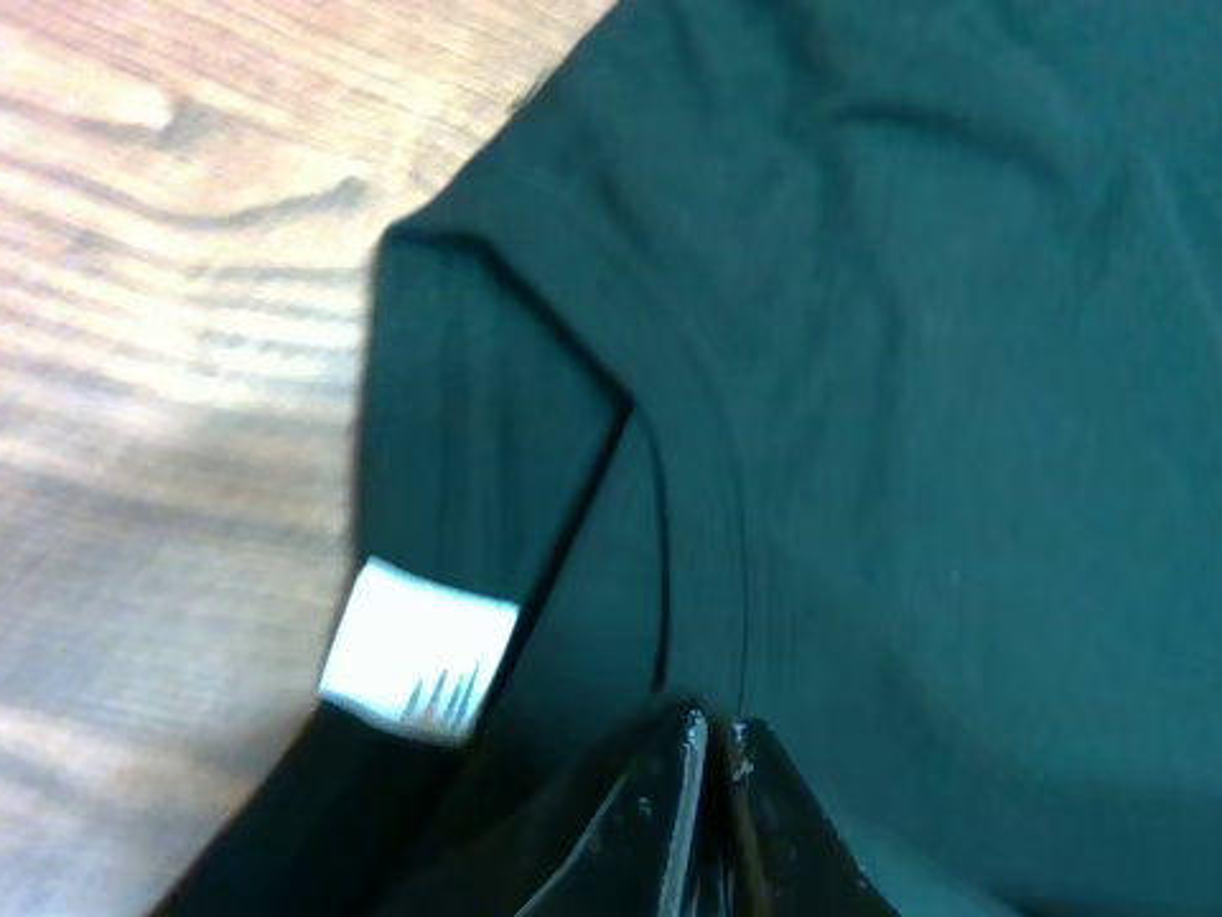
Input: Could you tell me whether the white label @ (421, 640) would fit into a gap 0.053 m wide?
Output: yes
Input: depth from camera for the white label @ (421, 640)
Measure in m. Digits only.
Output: 0.171
